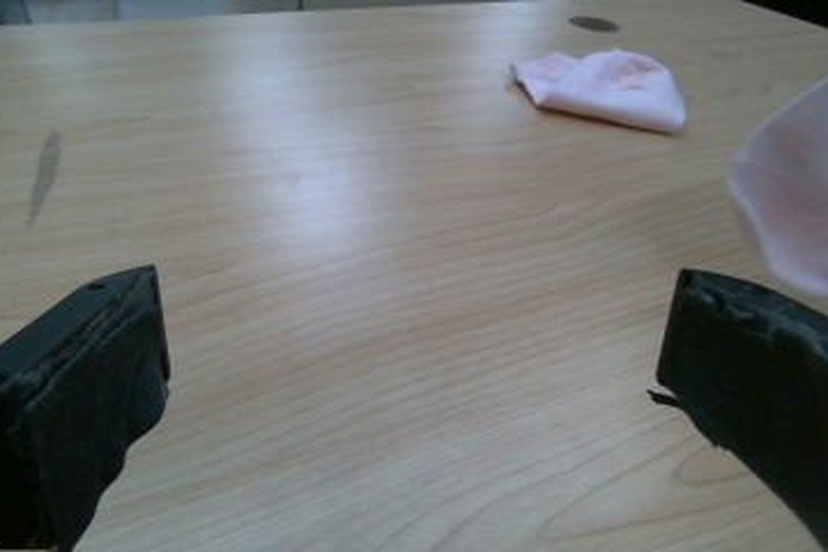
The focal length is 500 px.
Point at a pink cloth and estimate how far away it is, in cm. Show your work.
Location: (612, 86)
Edges: (514, 64), (683, 100)
Size in the image = sqrt((683 - 514)^2 + (100 - 64)^2) = 173 px
Real size: about 11.5 cm
Distance = focal length * real size / size in the image = 500 * 11.5 / 173 = 33.2 cm
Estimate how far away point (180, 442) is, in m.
0.150
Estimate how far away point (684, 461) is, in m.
0.155
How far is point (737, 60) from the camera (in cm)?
43.8
